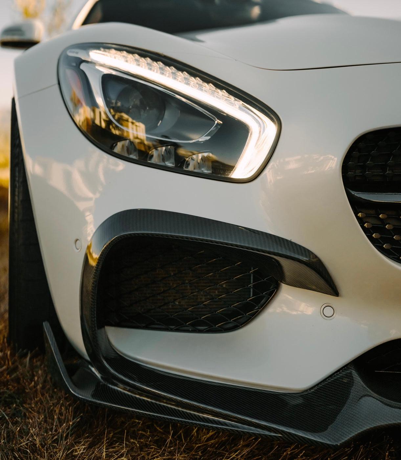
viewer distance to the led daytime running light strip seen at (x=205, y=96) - 4.5 feet
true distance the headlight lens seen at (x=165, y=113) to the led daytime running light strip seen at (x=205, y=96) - 0.3 feet
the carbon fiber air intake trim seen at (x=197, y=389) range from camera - 4.5 feet
